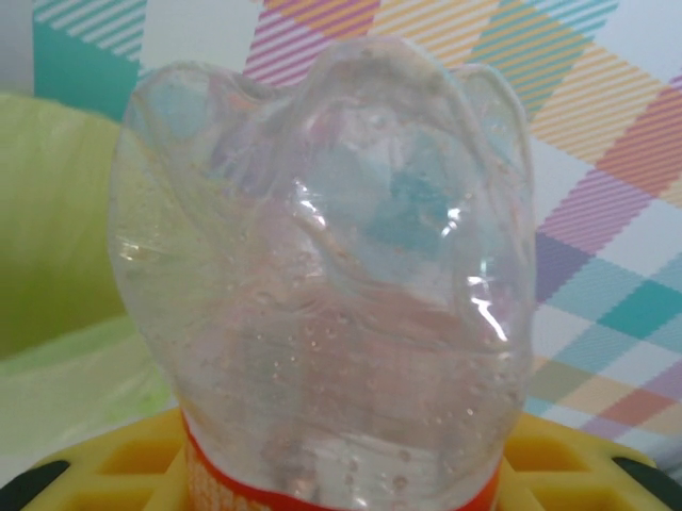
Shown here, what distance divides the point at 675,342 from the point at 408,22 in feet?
1.890

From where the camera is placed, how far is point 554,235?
18.69 inches

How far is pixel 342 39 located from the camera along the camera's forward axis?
1.157 feet

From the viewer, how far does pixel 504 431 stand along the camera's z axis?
0.231 ft

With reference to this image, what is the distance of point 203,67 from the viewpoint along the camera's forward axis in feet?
1.203

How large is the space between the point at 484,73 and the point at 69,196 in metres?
0.385

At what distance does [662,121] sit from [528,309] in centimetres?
23.8

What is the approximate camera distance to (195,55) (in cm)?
36.4

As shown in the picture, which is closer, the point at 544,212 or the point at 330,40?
the point at 330,40

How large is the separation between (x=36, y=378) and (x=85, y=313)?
29.6cm

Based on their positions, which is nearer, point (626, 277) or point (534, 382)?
point (626, 277)

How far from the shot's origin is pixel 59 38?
0.357 metres

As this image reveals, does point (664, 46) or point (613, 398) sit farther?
point (613, 398)

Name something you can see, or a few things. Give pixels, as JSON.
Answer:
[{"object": "clear plastic bottle", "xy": [331, 289]}]

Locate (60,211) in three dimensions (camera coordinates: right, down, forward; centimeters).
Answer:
(-25.1, -4.2, 37.8)

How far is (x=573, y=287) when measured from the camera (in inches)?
20.63

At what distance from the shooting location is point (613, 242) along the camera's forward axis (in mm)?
478

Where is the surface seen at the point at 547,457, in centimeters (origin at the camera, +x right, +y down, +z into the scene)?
(3.3, 3.1, 6.4)
